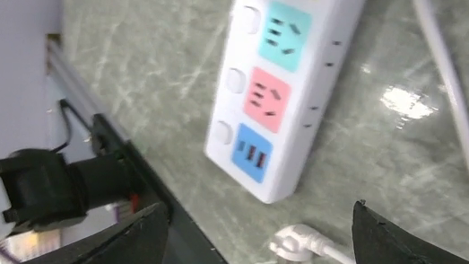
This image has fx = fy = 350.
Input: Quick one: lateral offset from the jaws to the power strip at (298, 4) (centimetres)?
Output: right: 2.0 centimetres
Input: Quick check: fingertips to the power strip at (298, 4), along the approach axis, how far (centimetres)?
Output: 11.8 centimetres
